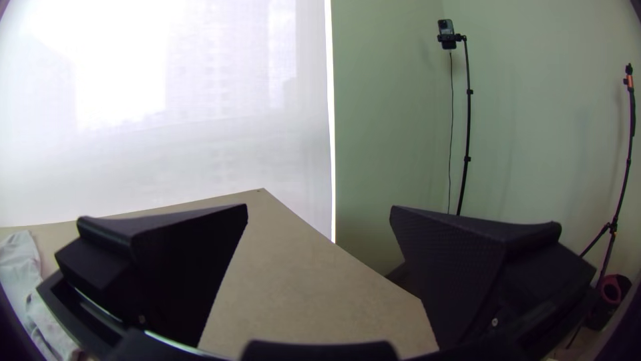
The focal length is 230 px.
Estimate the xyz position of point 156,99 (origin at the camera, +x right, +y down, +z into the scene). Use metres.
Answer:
(-0.392, -0.128, 0.440)

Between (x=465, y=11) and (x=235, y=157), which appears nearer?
(x=235, y=157)

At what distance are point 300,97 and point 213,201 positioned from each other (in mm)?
382

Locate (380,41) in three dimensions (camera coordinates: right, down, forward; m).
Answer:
(0.246, -0.448, 0.830)

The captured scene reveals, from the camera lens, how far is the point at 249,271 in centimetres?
26.8

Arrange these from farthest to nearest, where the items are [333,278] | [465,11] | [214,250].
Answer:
[465,11]
[333,278]
[214,250]

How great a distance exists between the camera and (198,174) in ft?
1.724

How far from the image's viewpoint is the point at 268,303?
214mm

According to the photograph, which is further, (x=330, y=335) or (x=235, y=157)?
(x=235, y=157)

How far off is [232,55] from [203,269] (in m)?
0.584

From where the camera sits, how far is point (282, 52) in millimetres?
613

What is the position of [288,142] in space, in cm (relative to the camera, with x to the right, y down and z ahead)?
(-9.1, -2.9, 66.5)

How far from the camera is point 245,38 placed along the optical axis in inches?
21.42

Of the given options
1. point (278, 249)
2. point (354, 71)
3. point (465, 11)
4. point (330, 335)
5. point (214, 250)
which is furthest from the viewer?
point (465, 11)

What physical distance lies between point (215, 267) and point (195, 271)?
0.48 inches

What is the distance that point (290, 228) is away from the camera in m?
0.386

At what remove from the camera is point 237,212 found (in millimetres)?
94

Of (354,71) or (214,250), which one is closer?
(214,250)

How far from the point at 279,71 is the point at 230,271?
52.5 centimetres

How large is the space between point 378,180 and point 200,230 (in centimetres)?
89.6

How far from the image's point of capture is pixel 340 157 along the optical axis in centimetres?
78.2

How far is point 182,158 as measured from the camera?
0.498 meters

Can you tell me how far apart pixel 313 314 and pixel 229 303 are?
0.097 metres
